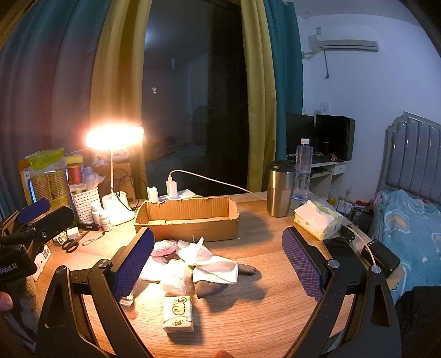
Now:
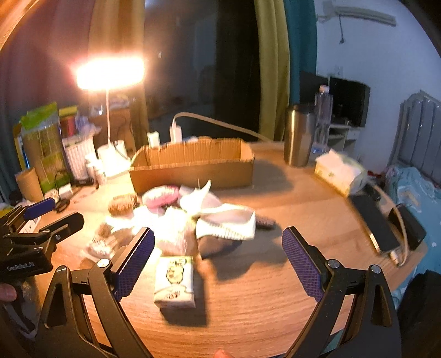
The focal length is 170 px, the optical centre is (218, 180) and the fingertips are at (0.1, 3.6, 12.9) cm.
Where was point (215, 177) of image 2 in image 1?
[207, 233]
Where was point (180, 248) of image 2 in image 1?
[181, 290]
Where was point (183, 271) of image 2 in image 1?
[184, 306]
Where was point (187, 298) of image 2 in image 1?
[188, 324]
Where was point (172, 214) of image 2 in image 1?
[173, 264]
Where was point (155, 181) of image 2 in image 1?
[157, 235]
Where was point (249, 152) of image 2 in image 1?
[235, 210]
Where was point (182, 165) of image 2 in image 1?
[179, 222]
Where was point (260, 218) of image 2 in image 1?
[243, 266]
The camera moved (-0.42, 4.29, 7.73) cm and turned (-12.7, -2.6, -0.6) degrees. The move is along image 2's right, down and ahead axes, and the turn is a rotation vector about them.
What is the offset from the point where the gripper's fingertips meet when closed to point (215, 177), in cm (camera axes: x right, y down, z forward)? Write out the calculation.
In image 1: (207, 233)
Lens distortion: too large to triangulate
Estimated depth ≈ 33.0 cm
Right of the camera = (x - centre x) · depth / focal length = (215 - 218) · 33.0 / 170 = -0.6 cm
Down from the camera = (y - centre y) · depth / focal length = (177 - 180) · 33.0 / 170 = -0.6 cm
From the fingertips = (right, down, depth) - fingertips = (-0.6, -0.6, 33.0) - (0.1, 3.6, 12.9) = (-0.7, -4.2, 20.1) cm
Between the fingers? no
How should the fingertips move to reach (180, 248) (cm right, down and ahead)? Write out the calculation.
In image 1: (181, 290)
Lens distortion: too large to triangulate
Estimated depth ≈ 20.9 cm
Right of the camera ≈ -5.0 cm
Down from the camera ≈ 9.1 cm
From the fingertips = (right, down, depth) - fingertips = (-5.0, 9.1, 20.9) - (0.1, 3.6, 12.9) = (-5.1, 5.5, 8.0) cm
Between the fingers? no
